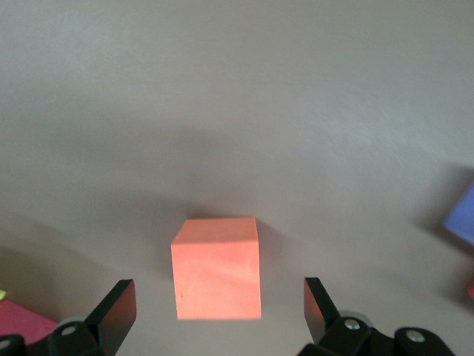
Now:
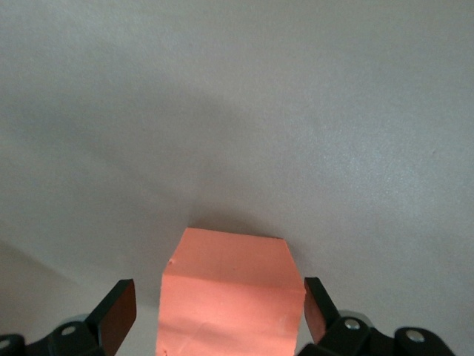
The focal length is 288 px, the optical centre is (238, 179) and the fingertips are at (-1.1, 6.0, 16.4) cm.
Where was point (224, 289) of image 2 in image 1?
[210, 248]
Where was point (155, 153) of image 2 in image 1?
[156, 169]
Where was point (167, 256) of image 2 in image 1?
[173, 236]
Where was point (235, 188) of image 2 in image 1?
[217, 187]
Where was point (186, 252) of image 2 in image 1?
[186, 232]
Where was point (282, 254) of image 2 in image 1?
[250, 225]
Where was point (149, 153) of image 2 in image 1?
[152, 170]
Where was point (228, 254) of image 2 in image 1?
[215, 229]
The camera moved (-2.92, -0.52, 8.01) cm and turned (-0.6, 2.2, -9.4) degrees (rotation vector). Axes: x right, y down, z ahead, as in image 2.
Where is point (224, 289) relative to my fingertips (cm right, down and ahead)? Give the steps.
Match in image 1: (210, 248)
Lens distortion: small
Corrected for the turn = (210, 248) rotated by (0.6, -2.2, 9.4) degrees = (188, 239)
Shift in y = 239 − 289 = -50 px
Pixels from centre = 239 − 179 = 60 px
Depth = (focal length × move down − pixels from centre × move ahead) ÷ shift = (288 × (-0.52) − 60 × 8.01) ÷ (-50) = (-149.76 − 480.6) ÷ (-50) = -630.36 ÷ (-50) = 12.6 cm
Right of the camera = (x − centre x) × depth ÷ focal length = (224 − 238) × 12.6 ÷ 288 = -0.6 cm
Down from the camera = (y − centre y) × depth ÷ focal length = (289 − 179) × 12.6 ÷ 288 = 4.8 cm
From the fingertips = (right, down, depth) − fingertips = (-0.6, 4.8, 12.6) − (-1.1, 6.0, 16.4) = (0.5, -1.2, -3.8) cm
Would closing now pinch that exact spot? maybe
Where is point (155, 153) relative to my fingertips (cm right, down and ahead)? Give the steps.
Match in image 1: (156, 169)
Lens distortion: small
Corrected for the turn = (156, 169) rotated by (0.6, -2.2, 9.4) degrees = (147, 152)
Shift in x = 147 − 155 = -8 px, too small to triangulate
Depth by eye ≈ 17.0 cm
Right of the camera = (x − centre x) × depth ÷ focal length = (155 − 238) × 17.0 ÷ 288 = -4.9 cm
Down from the camera = (y − centre y) × depth ÷ focal length = (153 − 179) × 17.0 ÷ 288 = -1.5 cm
From the fingertips = (right, down, depth) − fingertips = (-4.9, -1.5, 17.0) − (-1.1, 6.0, 16.4) = (-3.8, -7.5, 0.6) cm
Would closing now pinch that exact spot? no
